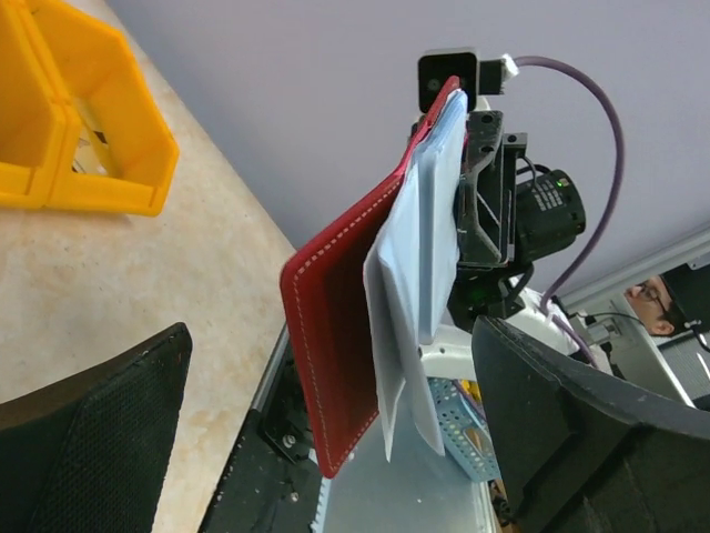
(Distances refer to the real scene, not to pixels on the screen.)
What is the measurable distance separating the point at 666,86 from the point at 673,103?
0.093 ft

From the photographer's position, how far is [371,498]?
578 millimetres

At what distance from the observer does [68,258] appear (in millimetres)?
375

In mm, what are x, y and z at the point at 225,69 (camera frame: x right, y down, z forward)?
(-191, -291, 699)

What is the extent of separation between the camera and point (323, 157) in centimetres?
74.6

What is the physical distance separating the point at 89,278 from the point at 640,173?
0.73m

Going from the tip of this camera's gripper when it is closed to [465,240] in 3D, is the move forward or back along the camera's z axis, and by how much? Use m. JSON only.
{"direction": "forward", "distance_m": 0.107}

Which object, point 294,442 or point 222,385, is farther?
point 294,442

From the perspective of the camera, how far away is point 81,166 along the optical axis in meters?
0.41

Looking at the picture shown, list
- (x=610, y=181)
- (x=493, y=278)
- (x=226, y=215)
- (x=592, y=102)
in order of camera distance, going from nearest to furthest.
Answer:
1. (x=493, y=278)
2. (x=226, y=215)
3. (x=592, y=102)
4. (x=610, y=181)

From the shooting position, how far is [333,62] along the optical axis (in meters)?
0.68

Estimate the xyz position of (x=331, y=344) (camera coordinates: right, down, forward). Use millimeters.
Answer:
(-7, 24, 145)

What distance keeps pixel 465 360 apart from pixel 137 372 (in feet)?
1.58

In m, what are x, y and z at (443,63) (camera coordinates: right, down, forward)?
(0.061, -0.141, 0.335)

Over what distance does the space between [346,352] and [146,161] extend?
1.237ft

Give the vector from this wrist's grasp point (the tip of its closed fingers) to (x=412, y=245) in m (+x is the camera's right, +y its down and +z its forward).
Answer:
(0.024, -0.026, 0.009)

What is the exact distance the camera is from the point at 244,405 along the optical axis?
47.2 centimetres

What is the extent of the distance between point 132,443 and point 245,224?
57.1cm

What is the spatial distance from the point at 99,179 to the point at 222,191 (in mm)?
269

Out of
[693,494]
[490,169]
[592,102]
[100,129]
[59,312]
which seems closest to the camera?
[693,494]

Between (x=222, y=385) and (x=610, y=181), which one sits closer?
(x=222, y=385)

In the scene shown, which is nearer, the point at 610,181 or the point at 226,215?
the point at 226,215

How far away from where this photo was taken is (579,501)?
9.4cm

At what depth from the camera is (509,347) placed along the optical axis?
0.429 feet

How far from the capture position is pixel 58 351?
329mm

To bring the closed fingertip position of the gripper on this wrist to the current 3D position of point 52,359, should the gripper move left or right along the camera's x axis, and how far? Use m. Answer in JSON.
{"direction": "left", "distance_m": 0.204}

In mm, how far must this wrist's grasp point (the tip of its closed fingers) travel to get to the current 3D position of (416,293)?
32
